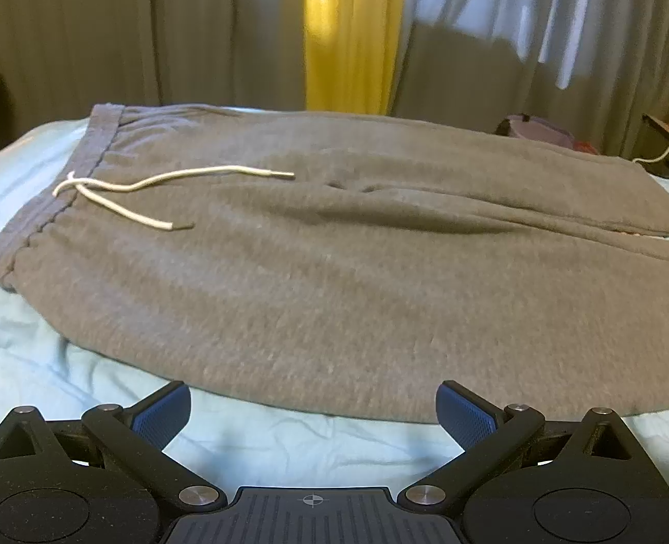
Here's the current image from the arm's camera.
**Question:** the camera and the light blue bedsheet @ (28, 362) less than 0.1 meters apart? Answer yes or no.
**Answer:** No

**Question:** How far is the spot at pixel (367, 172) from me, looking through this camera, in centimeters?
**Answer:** About 36.8 centimeters

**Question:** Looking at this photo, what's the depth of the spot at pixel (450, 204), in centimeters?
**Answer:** About 35.1 centimeters

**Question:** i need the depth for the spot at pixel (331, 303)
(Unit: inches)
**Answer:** About 10.8 inches

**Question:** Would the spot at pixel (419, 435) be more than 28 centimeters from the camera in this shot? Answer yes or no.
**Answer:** No

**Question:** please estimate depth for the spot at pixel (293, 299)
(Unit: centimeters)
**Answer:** About 27.2 centimeters

